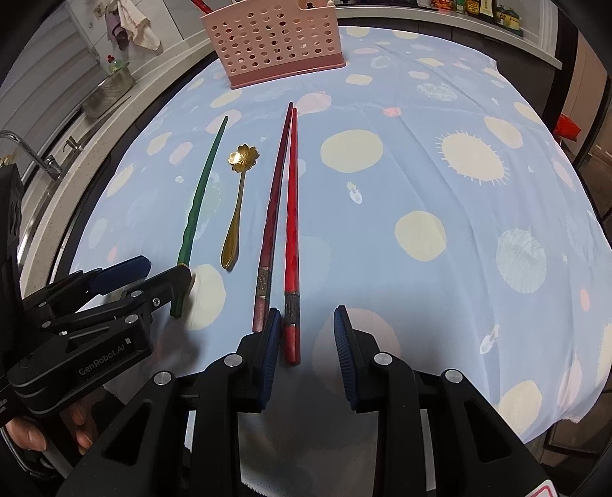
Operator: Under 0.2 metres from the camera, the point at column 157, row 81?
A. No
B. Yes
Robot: A
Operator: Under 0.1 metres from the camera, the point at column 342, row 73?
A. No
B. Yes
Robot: A
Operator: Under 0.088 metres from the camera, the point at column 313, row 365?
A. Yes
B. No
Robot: B
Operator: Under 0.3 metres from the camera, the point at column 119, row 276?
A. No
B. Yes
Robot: B
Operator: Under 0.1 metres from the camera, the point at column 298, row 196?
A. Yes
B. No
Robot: B
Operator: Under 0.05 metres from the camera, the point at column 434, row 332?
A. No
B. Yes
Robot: A
